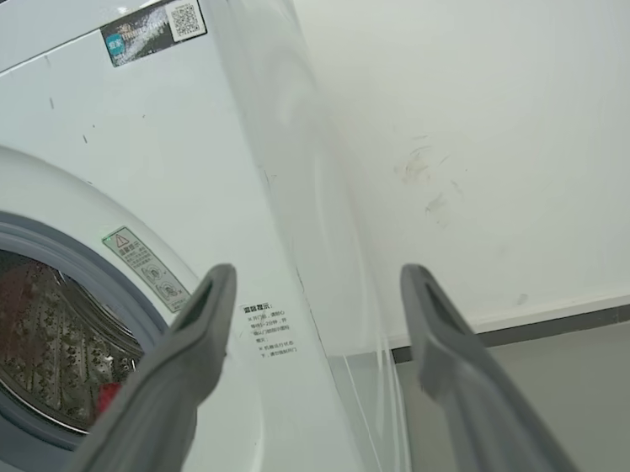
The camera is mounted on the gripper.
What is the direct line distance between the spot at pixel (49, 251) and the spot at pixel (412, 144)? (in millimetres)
710mm
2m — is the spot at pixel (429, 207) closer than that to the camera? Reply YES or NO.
YES
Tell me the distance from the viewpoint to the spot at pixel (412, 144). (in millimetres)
869mm
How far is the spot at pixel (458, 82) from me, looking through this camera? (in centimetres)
82.2cm
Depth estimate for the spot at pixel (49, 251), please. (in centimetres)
33.4cm
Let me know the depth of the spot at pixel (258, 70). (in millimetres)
334mm
